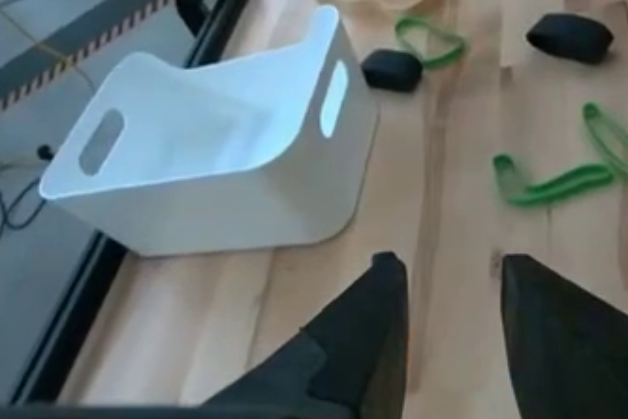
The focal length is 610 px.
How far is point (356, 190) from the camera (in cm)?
38.3
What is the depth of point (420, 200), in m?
0.366
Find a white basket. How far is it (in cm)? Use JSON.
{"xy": [175, 123], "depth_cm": 47.9}
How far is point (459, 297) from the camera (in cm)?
31.3
